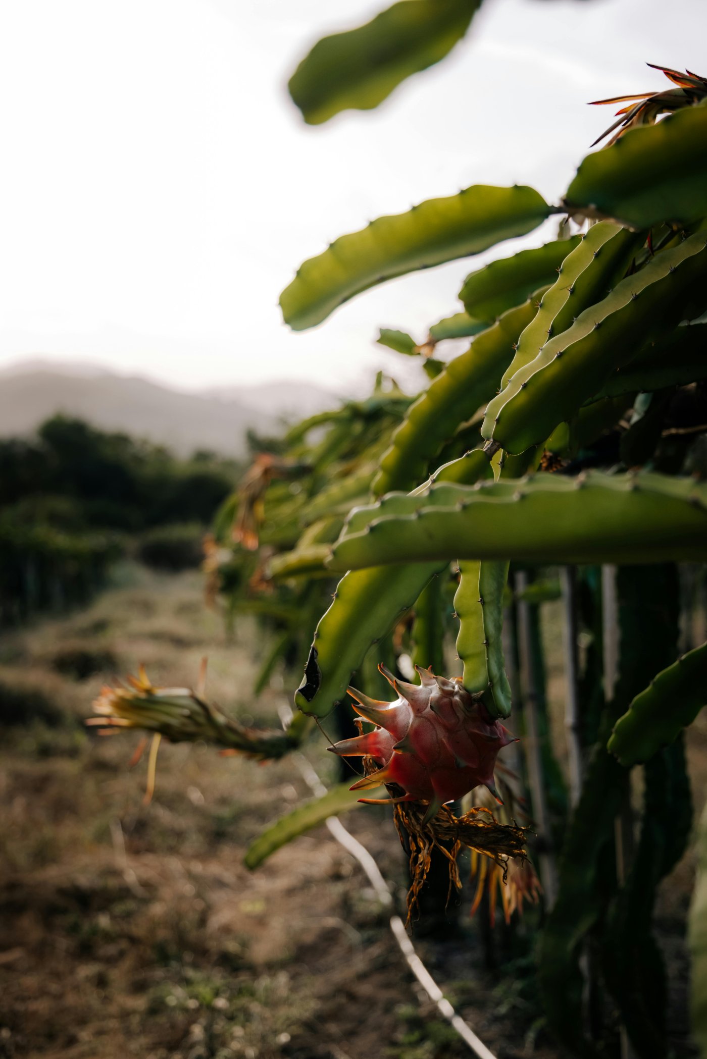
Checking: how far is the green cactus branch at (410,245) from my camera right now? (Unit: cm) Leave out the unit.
59.9
